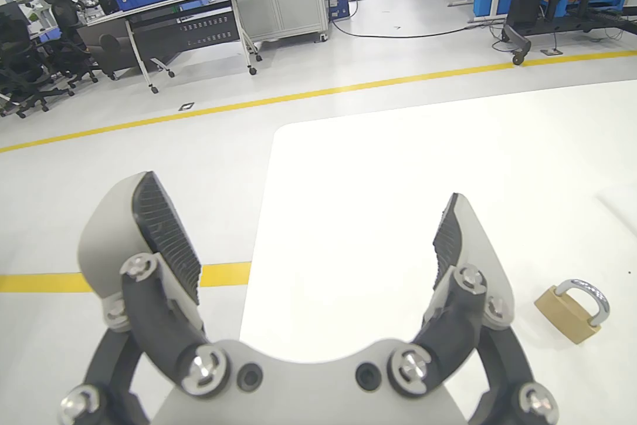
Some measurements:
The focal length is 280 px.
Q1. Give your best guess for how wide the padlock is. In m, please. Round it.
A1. 0.05 metres

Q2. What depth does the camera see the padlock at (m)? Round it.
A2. 0.22 metres

